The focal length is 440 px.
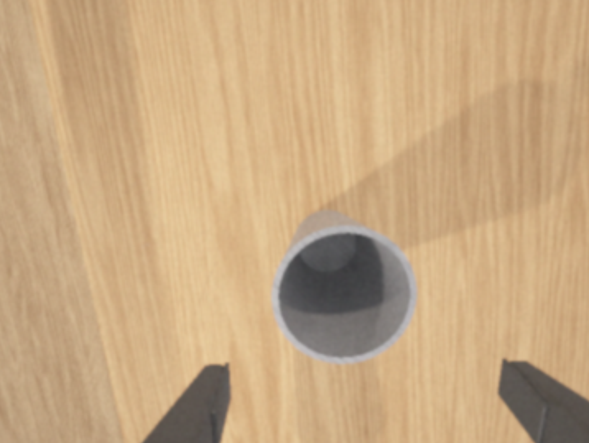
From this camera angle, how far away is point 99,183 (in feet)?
0.972

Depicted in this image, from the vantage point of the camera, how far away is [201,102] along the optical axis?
288 millimetres

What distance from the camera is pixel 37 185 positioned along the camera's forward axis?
0.966 metres

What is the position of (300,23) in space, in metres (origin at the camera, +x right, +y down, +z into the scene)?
(0.004, -0.120, 0.280)

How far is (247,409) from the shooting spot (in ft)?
1.067

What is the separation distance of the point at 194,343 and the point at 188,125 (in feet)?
0.499

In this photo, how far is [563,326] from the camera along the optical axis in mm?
314

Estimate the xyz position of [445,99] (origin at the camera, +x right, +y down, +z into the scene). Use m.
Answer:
(0.097, -0.078, 0.287)

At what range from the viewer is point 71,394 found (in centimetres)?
105.2

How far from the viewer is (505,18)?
0.279m

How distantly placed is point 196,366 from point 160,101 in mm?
186

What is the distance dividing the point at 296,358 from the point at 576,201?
0.224 m

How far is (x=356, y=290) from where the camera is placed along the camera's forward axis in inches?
10.22
